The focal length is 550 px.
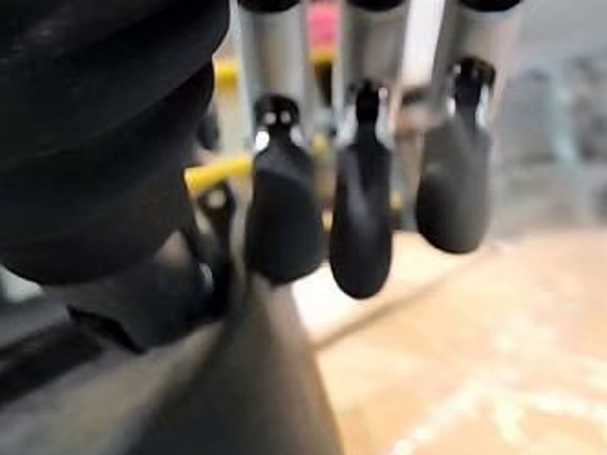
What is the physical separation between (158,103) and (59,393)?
0.219 feet

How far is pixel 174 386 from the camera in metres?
0.081

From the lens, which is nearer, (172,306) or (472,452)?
(172,306)

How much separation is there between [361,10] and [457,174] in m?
0.042

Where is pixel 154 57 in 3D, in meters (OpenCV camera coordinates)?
(-0.017, -0.019, 0.060)

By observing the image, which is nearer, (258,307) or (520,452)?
(258,307)

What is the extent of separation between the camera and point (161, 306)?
0.098 meters

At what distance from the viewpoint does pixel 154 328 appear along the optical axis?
10.1cm

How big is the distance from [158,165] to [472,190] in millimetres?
75

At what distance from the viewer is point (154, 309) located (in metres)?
0.098

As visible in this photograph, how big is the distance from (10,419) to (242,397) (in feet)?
0.202

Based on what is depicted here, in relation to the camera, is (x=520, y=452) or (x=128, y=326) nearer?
(x=128, y=326)

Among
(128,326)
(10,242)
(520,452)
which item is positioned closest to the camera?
(10,242)

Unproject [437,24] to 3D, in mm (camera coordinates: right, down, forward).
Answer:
(31, -47, 124)

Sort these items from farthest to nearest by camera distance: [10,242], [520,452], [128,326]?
[520,452]
[128,326]
[10,242]

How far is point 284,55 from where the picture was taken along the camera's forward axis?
0.119 metres

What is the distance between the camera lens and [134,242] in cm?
8.6

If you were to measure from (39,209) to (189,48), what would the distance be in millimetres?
27

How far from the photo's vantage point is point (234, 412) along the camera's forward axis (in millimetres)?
85

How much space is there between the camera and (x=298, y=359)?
0.110 meters

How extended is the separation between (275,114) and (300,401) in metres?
0.059

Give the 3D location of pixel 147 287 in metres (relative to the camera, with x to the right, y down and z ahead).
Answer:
(-0.026, 0.010, 0.094)

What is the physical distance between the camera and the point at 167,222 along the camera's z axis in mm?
88
